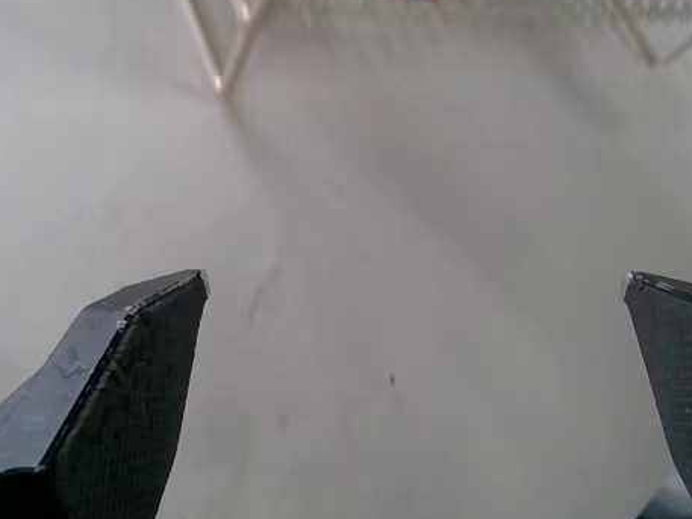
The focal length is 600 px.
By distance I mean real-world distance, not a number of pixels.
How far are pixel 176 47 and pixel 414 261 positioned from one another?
0.093 metres

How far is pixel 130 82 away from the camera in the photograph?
162 millimetres

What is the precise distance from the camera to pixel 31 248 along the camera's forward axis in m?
0.133

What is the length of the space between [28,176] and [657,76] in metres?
0.286

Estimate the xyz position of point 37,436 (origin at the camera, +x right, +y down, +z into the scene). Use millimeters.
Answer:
(-31, 18, 61)

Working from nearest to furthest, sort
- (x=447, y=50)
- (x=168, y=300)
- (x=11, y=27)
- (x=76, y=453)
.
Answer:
1. (x=76, y=453)
2. (x=168, y=300)
3. (x=11, y=27)
4. (x=447, y=50)

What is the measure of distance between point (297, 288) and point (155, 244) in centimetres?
3.7

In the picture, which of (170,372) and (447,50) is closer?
(170,372)

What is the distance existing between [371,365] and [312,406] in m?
0.020

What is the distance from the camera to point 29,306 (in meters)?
0.128

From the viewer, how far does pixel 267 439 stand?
0.454 ft

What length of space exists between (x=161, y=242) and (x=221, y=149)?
0.034 meters

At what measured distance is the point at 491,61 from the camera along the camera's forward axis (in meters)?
0.237

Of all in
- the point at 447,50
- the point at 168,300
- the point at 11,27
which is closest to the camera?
the point at 168,300

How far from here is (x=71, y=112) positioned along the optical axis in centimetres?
15.1

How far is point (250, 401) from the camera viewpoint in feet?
0.460

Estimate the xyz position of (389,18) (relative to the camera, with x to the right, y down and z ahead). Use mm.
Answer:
(17, -90, 220)

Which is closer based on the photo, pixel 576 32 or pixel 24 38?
pixel 24 38

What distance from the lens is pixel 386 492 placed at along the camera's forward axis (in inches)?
5.72

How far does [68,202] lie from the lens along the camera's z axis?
0.462 ft

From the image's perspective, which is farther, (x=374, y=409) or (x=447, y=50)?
(x=447, y=50)

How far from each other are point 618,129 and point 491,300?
0.125 metres

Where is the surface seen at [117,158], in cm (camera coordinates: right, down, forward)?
(-5.7, -2.6, 15.1)
